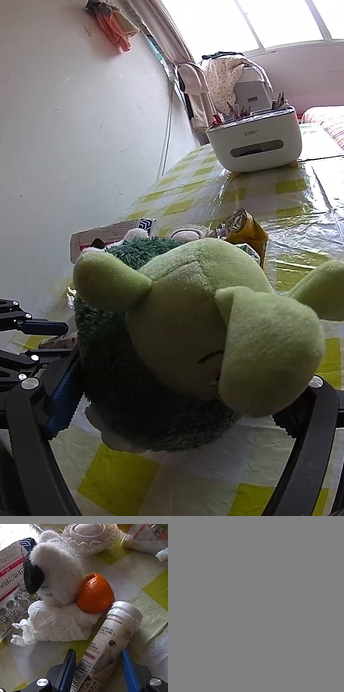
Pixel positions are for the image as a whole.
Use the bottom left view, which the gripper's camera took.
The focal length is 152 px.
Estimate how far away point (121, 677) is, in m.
0.133
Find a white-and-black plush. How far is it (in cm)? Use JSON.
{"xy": [52, 574], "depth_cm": 11.9}
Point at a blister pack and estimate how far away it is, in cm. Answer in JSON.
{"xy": [10, 613], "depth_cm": 17.6}
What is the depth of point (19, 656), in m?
0.159
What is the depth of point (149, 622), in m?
0.153
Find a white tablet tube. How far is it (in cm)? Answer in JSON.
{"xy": [109, 638], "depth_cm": 12.0}
